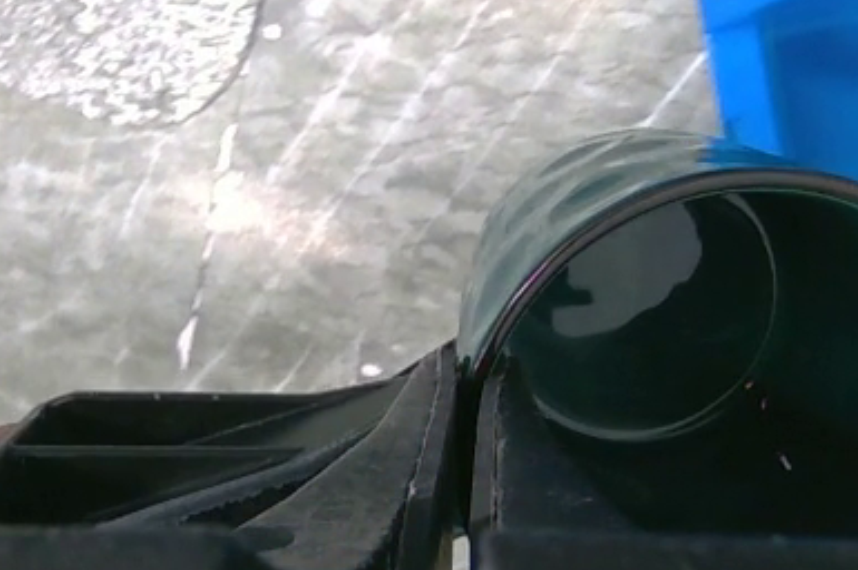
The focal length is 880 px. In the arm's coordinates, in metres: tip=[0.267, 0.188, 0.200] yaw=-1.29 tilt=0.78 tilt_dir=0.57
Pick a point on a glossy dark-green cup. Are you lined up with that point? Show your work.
Glossy dark-green cup: at (845, 381)
Spot straight below the gripper: (554, 308)
Error right in the picture: about 0.064 m
Error up in the picture: about -0.009 m
Picture right, in the arm's axes = (cos(yaw), sin(yaw)) = (cos(-1.29), sin(-1.29)) = (0.277, -0.961)
Picture up, in the arm's axes = (-sin(yaw), cos(yaw)) = (0.961, 0.277)
Move = error right * picture right + error up * picture up = 0.064 * (0.277, -0.961) + (-0.009) * (0.961, 0.277) = (0.009, -0.064) m
New position = tip + move = (0.267, 0.188) + (0.009, -0.064) = (0.276, 0.124) m
Length of the move = sqrt(0.009^2 + (-0.064)^2) = 0.065 m
Lined up (within 0.02 m)? 0.065 >= 0.02, so no
